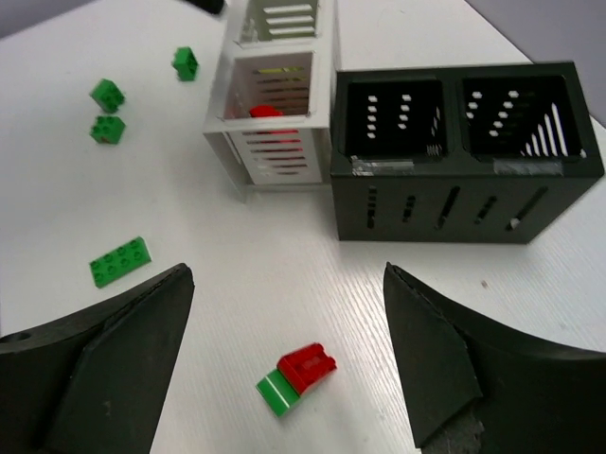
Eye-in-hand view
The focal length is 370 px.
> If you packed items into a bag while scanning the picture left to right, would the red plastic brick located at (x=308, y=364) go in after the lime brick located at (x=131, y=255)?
Yes
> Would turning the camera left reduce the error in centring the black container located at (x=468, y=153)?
No
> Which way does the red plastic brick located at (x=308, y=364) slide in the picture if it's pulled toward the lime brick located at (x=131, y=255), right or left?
Left
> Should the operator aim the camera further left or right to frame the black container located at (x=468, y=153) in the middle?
Right
